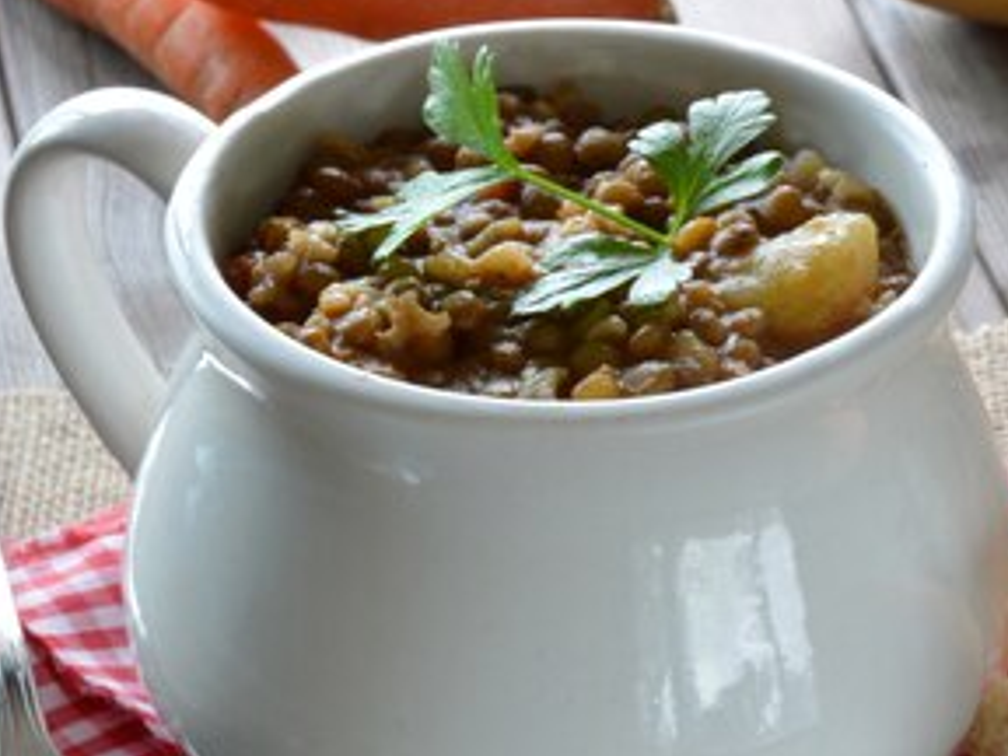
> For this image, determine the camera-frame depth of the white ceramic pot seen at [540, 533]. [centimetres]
67.8 cm.
